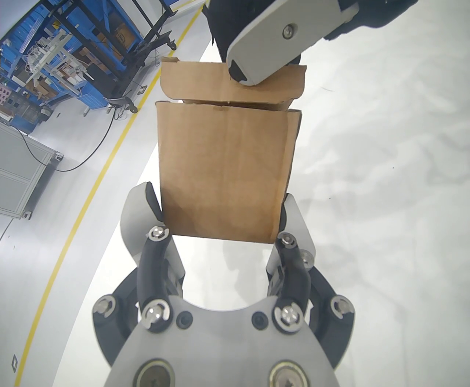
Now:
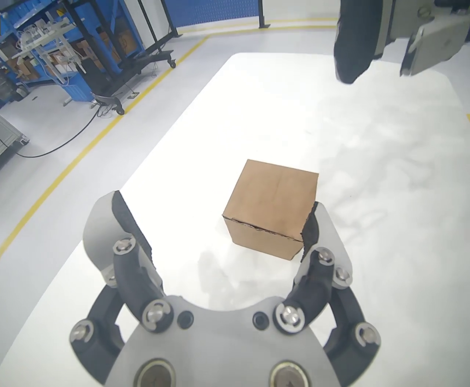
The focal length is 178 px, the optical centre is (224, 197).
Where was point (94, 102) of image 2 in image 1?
[109, 106]
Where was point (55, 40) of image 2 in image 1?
[59, 55]
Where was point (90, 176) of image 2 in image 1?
[120, 178]
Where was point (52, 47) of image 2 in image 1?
[58, 62]
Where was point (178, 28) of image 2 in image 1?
[172, 5]
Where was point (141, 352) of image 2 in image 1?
on the gripper
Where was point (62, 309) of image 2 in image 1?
hidden
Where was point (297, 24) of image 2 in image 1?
out of view
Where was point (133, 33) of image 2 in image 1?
[128, 25]
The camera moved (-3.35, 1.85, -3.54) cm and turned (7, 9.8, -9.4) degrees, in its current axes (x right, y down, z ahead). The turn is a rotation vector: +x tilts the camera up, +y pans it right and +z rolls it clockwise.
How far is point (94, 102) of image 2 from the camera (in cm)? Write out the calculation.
Same point in image 1: (109, 106)
Lens distortion: too large to triangulate
Depth by eye ≈ 212.5 cm
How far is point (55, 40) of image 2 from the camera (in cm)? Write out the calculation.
Same point in image 1: (59, 55)
Lens distortion: too large to triangulate
Depth by eye ≈ 171.9 cm
